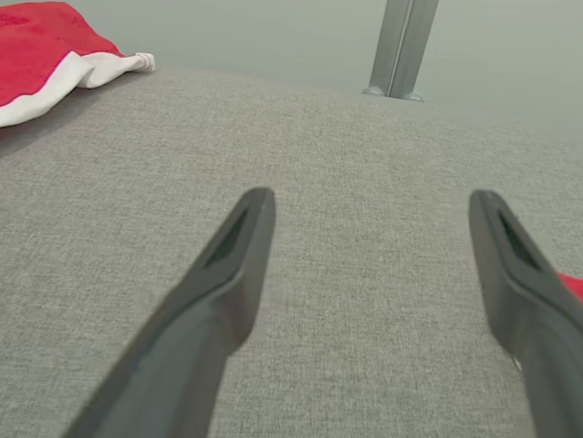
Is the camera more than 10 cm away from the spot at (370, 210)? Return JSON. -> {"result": true}
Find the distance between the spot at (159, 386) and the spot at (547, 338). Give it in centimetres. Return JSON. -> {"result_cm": 5.5}
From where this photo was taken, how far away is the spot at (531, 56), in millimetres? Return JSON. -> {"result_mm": 688}
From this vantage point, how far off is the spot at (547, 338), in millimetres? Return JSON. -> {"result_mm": 68}
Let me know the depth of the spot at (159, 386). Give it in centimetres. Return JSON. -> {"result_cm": 6.9}
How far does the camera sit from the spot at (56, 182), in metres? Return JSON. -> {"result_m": 0.291}
